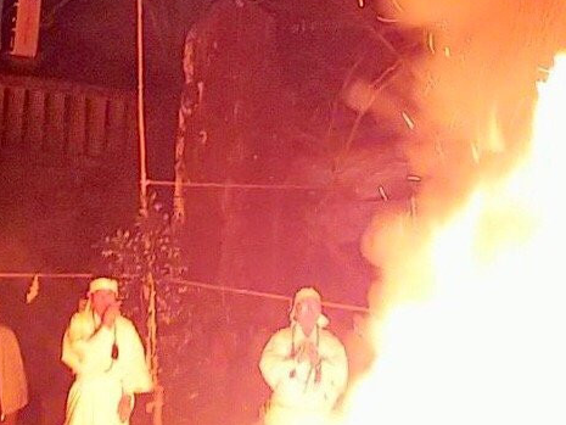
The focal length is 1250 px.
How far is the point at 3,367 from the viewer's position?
974cm

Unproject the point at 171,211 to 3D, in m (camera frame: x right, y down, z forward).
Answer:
(-1.05, -0.01, 11.67)

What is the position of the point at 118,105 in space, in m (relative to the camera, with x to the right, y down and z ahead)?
(-1.87, -1.22, 14.17)

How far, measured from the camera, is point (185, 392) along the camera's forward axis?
36.3 ft

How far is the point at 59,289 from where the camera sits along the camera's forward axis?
13110 millimetres

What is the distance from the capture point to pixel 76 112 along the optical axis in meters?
13.9

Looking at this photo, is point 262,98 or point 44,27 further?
point 44,27

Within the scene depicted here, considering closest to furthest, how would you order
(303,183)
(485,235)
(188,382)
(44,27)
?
1. (485,235)
2. (188,382)
3. (303,183)
4. (44,27)

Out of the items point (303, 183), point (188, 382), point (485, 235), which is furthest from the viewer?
point (303, 183)

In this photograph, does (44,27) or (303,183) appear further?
(44,27)

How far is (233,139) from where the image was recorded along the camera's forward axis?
39.6 feet

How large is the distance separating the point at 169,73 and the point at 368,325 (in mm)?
4033

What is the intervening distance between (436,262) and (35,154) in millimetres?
6191

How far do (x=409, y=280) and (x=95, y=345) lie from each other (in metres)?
4.29

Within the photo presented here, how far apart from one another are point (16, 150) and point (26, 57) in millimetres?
1334

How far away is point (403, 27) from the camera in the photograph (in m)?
13.0

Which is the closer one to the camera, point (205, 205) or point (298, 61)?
point (205, 205)

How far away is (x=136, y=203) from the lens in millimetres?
13815

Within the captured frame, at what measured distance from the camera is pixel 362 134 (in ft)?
44.0

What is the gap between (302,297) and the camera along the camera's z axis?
8.89m

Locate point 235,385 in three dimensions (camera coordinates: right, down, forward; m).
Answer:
(-0.45, 1.64, 11.76)

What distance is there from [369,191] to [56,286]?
3445mm

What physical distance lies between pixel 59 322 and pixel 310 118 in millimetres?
3484
